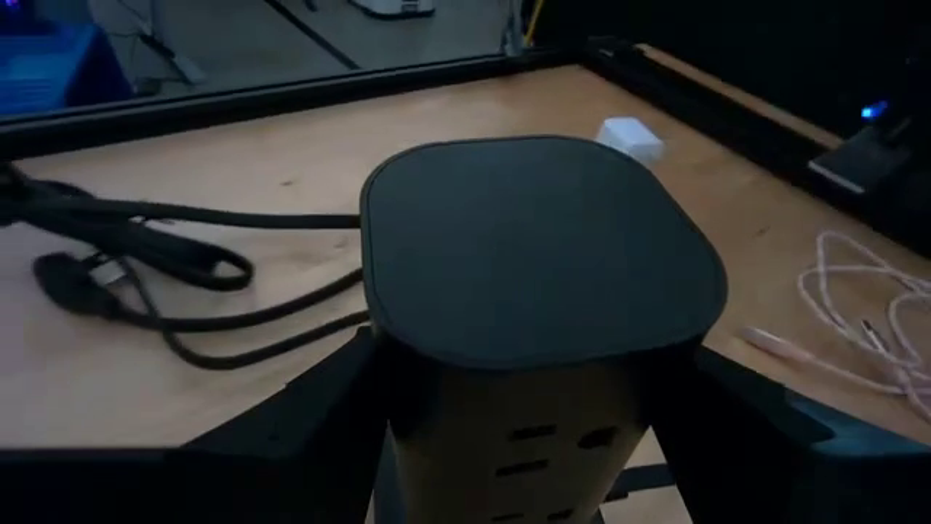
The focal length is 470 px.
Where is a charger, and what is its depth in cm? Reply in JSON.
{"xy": [627, 139], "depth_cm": 39.9}
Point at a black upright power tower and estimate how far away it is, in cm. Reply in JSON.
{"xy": [538, 249], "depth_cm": 8.1}
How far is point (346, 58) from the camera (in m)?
2.454
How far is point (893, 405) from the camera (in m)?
0.274
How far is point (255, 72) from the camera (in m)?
2.251
